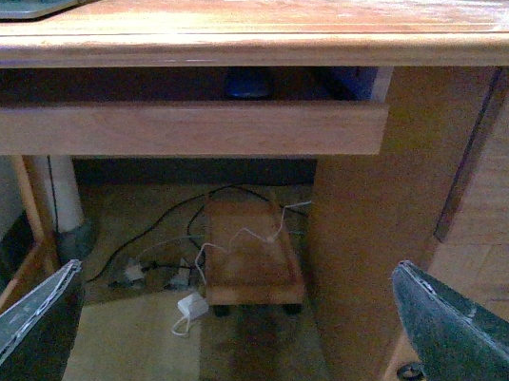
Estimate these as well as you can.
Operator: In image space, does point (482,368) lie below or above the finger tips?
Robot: below
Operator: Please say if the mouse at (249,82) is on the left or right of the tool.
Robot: right
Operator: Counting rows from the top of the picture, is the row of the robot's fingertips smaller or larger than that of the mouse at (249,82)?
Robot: larger
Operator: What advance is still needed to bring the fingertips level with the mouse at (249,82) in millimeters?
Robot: 289 millimeters
